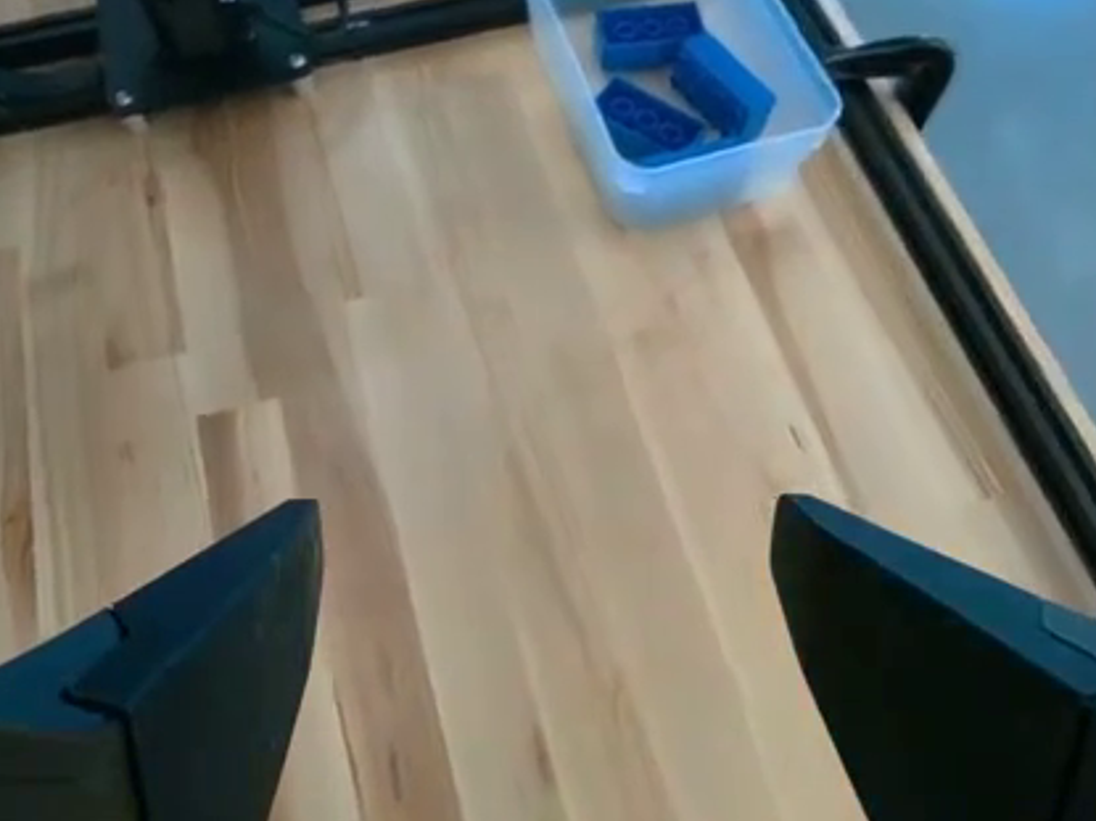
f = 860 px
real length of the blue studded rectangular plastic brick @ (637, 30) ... 6.5 centimetres
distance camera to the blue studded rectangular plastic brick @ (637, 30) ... 53.9 centimetres
